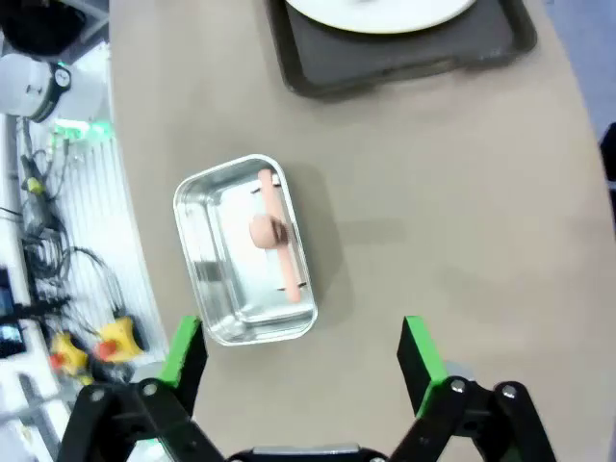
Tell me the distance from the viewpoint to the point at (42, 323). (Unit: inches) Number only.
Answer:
29.0
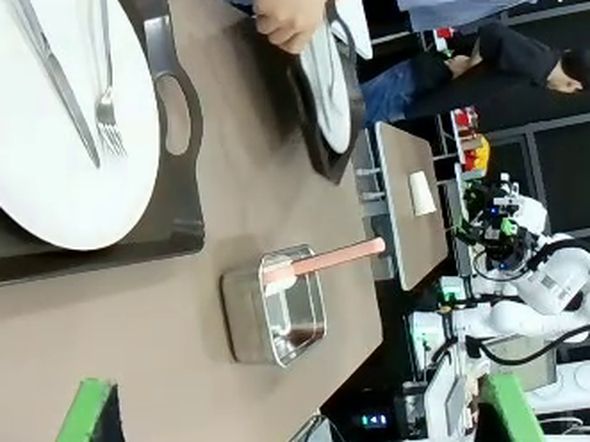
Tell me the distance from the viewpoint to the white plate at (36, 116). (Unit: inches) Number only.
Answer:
17.9
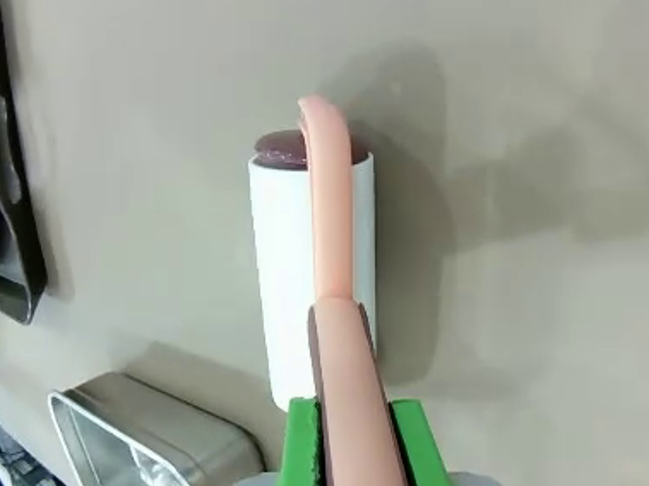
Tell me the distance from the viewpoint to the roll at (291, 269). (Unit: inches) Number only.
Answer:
8.6
